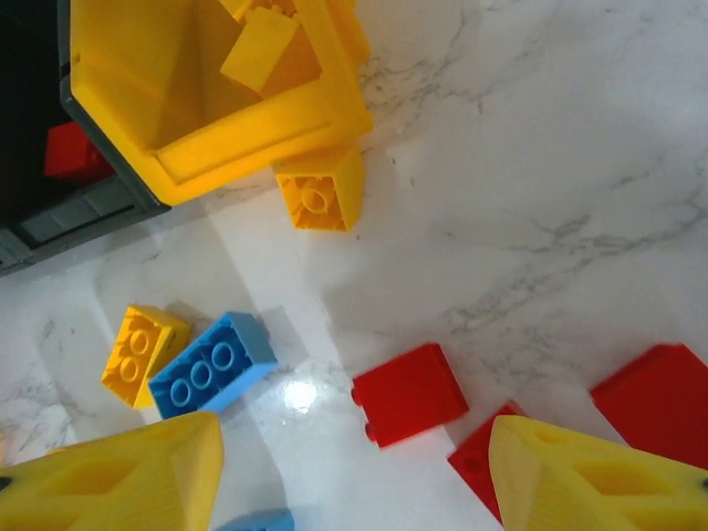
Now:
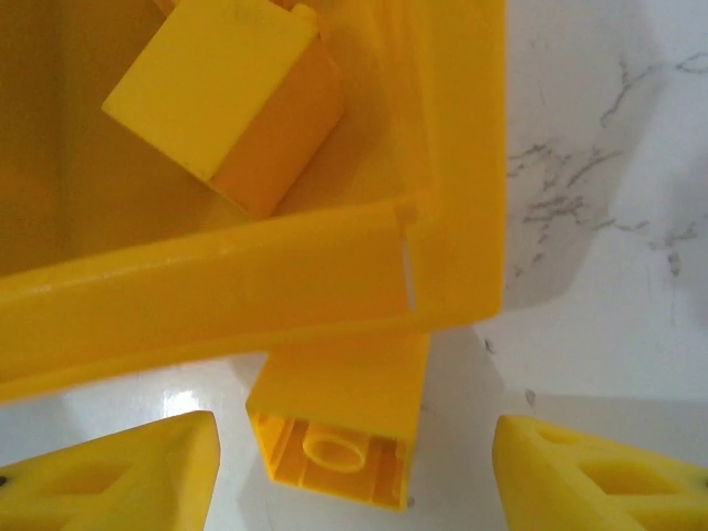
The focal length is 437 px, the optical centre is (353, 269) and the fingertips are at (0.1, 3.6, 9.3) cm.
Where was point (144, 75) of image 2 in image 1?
[235, 53]
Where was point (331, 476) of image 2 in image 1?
[318, 220]
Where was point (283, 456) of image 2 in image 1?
[298, 213]
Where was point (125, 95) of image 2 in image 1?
[228, 62]
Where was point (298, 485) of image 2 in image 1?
[306, 228]
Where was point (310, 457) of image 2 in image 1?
[307, 208]
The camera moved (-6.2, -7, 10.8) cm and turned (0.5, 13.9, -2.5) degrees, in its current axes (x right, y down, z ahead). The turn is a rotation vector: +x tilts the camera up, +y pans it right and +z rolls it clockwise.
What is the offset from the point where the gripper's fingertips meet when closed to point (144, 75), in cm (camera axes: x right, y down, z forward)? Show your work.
Same point in image 1: (235, 53)
Lens distortion: too large to triangulate
Estimated depth: about 9.0 cm
Right of the camera = (x - centre x) * depth / focal length = (144 - 353) * 9.0 / 437 = -4.3 cm
Down from the camera = (y - centre y) * depth / focal length = (75 - 269) * 9.0 / 437 = -4.0 cm
From the fingertips = (right, down, depth) - fingertips = (-4.3, -4.0, 9.0) - (0.1, 3.6, 9.3) = (-4.4, -7.6, -0.3) cm
Between the fingers? no
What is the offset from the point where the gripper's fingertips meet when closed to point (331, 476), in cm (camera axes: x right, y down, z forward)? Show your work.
Same point in image 1: (318, 220)
Lens distortion: small
Corrected for the turn = (318, 220) rotated by (-0.5, -13.9, 2.5) degrees = (209, 218)
Shift in y = 218 - 476 = -258 px
Pixels from centre = 218 - 269 = -51 px
Depth = (focal length * move down - pixels from centre * move ahead) / shift = (437 * (-7) - (-51) * 10.8) / (-258) = (-3059 - (-550.8)) / (-258) = -2508.2 / (-258) = 9.7 cm
Right of the camera = (x - centre x) * depth / focal length = (331 - 353) * 9.7 / 437 = -0.5 cm
Down from the camera = (y - centre y) * depth / focal length = (476 - 269) * 9.7 / 437 = 4.6 cm
From the fingertips = (right, down, depth) - fingertips = (-0.5, 4.6, 9.7) - (0.1, 3.6, 9.3) = (-0.6, 1.0, 0.4) cm
Between the fingers? maybe
